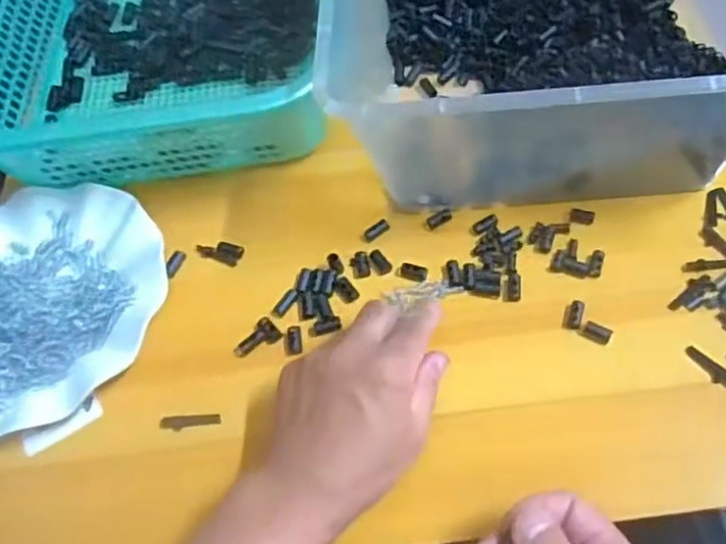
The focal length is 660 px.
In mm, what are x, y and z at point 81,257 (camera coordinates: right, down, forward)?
(-199, -12, 529)

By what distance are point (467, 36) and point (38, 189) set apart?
0.353 meters

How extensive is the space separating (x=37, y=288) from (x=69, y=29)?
271 millimetres

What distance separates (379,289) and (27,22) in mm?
397

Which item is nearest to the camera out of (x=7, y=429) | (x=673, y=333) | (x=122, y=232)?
(x=673, y=333)

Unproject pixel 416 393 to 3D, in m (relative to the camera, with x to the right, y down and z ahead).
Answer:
(0.034, 0.071, 0.396)

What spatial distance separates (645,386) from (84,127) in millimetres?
428

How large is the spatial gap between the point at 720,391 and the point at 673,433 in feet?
0.138

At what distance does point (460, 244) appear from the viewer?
0.478 m

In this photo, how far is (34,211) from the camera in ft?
1.775

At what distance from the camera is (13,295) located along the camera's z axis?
517 millimetres

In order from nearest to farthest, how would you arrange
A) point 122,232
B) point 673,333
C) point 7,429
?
point 673,333 < point 7,429 < point 122,232

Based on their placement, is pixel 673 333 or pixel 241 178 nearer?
pixel 673 333

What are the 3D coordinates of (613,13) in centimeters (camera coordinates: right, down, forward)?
(20.9, -21.5, 51.6)

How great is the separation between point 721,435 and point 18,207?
51.9cm

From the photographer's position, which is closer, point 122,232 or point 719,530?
point 719,530

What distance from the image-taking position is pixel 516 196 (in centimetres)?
48.7

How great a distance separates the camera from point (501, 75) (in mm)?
536

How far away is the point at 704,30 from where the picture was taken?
47.9 centimetres

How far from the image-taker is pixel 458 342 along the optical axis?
1.441ft

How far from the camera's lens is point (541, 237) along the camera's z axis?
18.40 inches

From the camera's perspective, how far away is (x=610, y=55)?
48.4 centimetres

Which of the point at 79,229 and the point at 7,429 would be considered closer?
the point at 7,429
